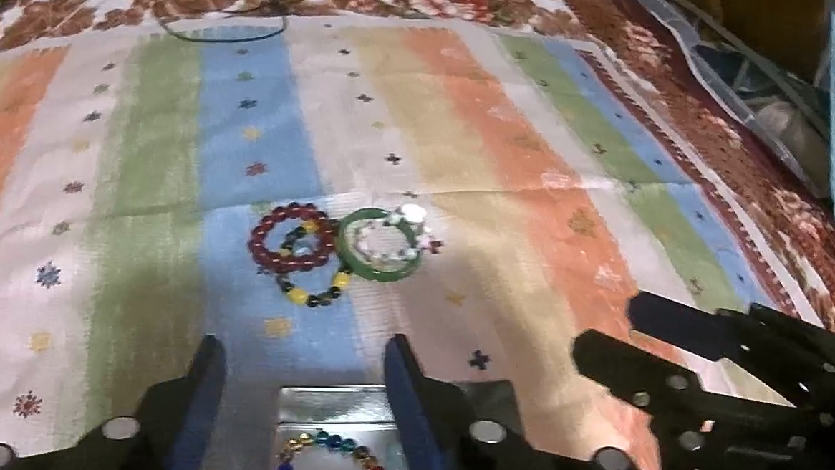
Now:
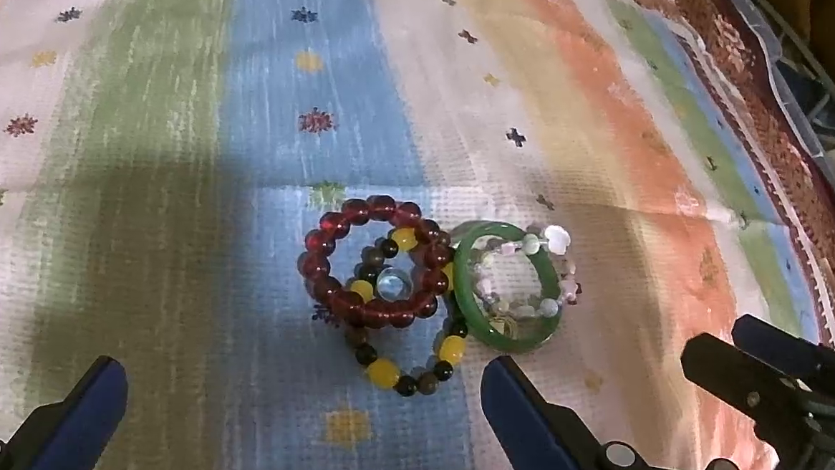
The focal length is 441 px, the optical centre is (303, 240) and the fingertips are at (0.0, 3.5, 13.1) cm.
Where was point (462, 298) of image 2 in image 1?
[347, 253]
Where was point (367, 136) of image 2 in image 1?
[288, 172]
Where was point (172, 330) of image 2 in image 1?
[176, 286]
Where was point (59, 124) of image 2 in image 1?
[98, 184]
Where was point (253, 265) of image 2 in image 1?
[221, 248]
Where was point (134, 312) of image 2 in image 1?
[154, 278]
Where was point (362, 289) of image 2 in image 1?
[284, 254]
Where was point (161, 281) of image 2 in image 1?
[169, 261]
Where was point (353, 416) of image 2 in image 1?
[282, 321]
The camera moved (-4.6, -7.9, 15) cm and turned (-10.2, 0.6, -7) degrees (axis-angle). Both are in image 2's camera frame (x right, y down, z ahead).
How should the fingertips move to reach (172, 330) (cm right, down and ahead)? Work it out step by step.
In image 1: (176, 286)
Lens distortion: small
Corrected for the turn = (176, 286) rotated by (10.2, -0.6, 7) degrees = (171, 191)
Shift in y = 191 − 330 = -139 px
Pixels from centre = 191 − 240 = -49 px
Depth = (focal length × move down − pixels from centre × move ahead) ÷ shift = (441 × (-7.9) − (-49) × 15) ÷ (-139) = (-3483.9 − (-735)) ÷ (-139) = -2748.9 ÷ (-139) = 19.8 cm
Right of the camera ≈ -6.1 cm
Down from the camera ≈ 4.2 cm
Offset = (right, down, depth) − fingertips = (-6.1, 4.2, 19.8) − (0.0, 3.5, 13.1) = (-6.1, 0.7, 6.7) cm
If I closed now, would that point be between the fingertips? no
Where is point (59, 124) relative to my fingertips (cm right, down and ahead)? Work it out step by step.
In image 1: (98, 184)
Lens distortion: too large to triangulate
Depth by eye ≈ 23.4 cm
Right of the camera ≈ -15.0 cm
Down from the camera ≈ -7.1 cm
Offset = (right, down, depth) − fingertips = (-15.0, -7.1, 23.4) − (0.0, 3.5, 13.1) = (-15.0, -10.6, 10.3) cm
If I closed now, would that point be between the fingertips? no
